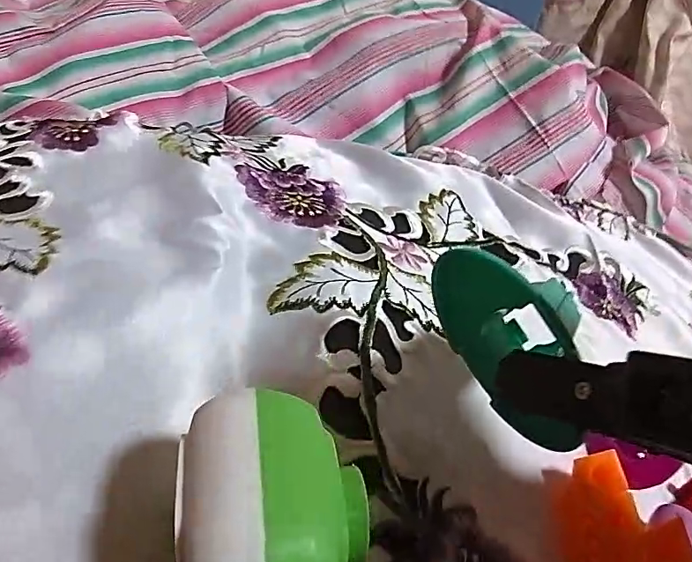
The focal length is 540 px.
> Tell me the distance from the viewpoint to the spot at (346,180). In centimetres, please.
Approximately 33.3 cm.
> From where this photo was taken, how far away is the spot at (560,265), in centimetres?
I'd say 37.1 cm.
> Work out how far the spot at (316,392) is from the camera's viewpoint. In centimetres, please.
I'd say 18.9 cm.
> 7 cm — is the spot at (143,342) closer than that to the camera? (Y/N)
N.
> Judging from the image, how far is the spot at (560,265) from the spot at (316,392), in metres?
They're about 0.251 m apart.
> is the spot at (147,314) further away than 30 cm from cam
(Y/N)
N.
